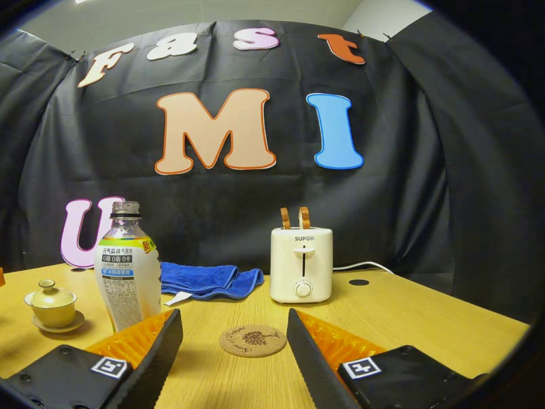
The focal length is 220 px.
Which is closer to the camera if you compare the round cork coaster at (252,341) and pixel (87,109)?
the round cork coaster at (252,341)
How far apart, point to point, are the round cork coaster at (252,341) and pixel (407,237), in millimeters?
604 mm
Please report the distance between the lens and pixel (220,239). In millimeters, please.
645 mm
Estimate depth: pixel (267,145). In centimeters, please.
65.0 cm
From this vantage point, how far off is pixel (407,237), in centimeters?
61.7 cm
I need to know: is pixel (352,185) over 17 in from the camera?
yes
